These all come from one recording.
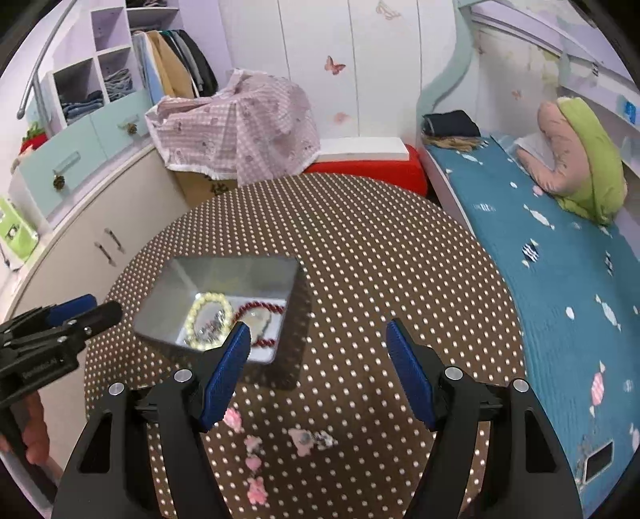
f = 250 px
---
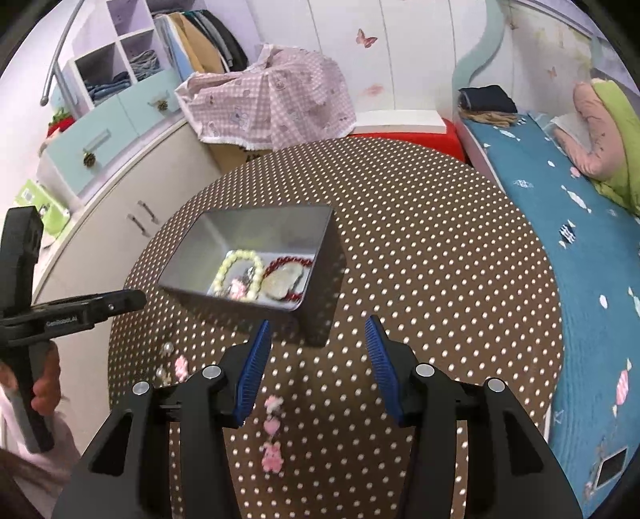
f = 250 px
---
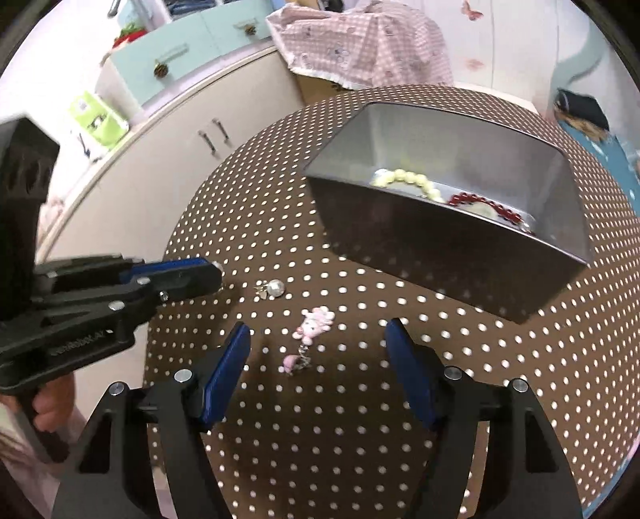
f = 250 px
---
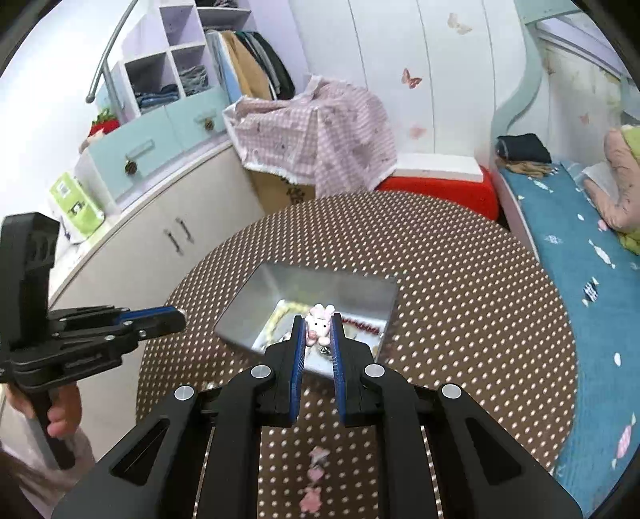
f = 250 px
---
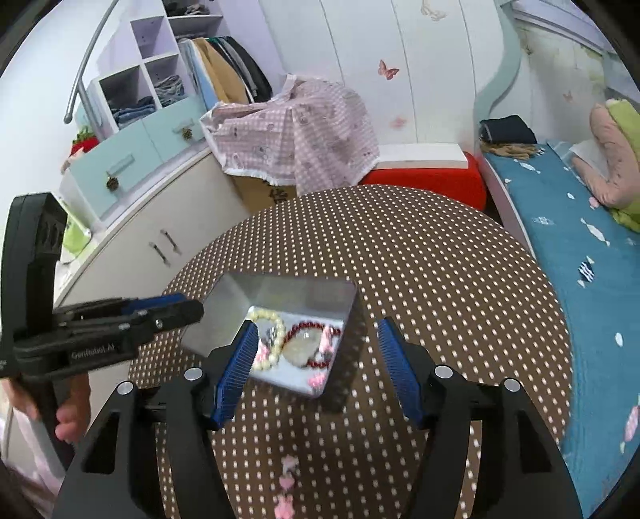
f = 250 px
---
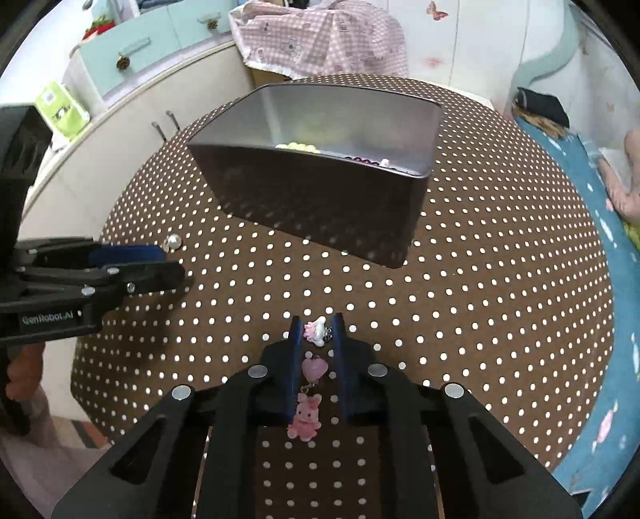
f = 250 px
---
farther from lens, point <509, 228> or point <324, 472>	point <509, 228>
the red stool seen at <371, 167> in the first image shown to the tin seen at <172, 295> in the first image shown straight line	124.5 cm
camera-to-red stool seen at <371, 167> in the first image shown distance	124.5 cm
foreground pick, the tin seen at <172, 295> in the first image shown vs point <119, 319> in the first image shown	point <119, 319> in the first image shown
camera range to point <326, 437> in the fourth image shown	17.6 cm
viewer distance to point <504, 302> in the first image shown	21.1 cm
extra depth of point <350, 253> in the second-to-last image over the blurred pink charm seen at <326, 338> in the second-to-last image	9.3 cm
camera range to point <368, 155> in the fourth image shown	114.1 cm
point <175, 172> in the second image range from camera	88.3 cm
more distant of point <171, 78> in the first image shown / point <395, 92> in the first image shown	point <395, 92> in the first image shown
